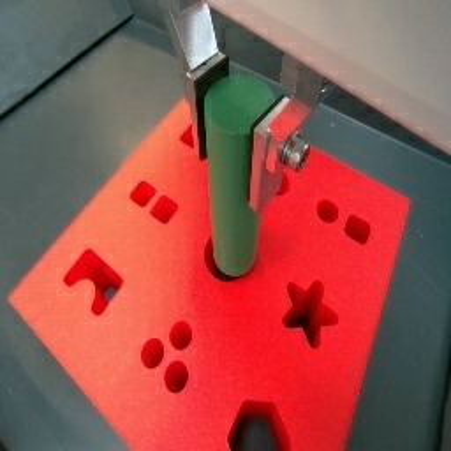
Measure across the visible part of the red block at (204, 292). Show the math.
Real size ≈ 23.8 cm
Edge pixels: (57, 242), (370, 349)
Apparent size = sqrt((370 - 57)^2 + (349 - 242)^2) = 331 px
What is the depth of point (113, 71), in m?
0.414
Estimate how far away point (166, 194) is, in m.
0.238
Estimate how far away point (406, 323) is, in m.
0.233
